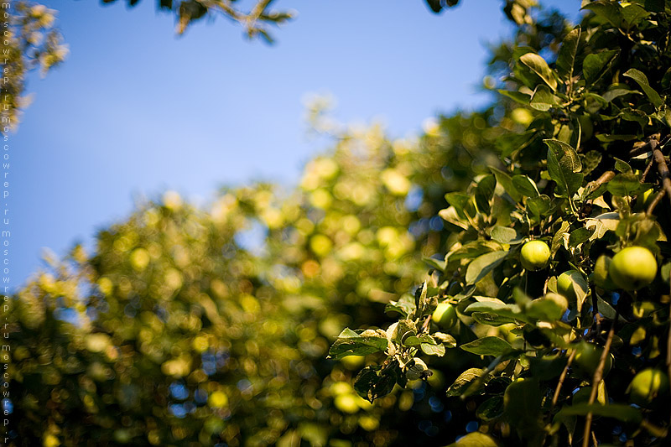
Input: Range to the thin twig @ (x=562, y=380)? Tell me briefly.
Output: Estimated at 64.8cm.
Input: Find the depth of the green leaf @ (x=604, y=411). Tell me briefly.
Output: The green leaf @ (x=604, y=411) sits about 51.7cm away.
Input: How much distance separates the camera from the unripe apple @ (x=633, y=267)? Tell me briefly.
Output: 59.8cm or so.
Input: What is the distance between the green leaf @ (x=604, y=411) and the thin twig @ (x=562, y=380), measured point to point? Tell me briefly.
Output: They're about 13.2cm apart.
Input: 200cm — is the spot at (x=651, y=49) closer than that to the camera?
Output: yes
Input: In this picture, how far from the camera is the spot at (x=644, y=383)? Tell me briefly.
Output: It's 62.4cm away.
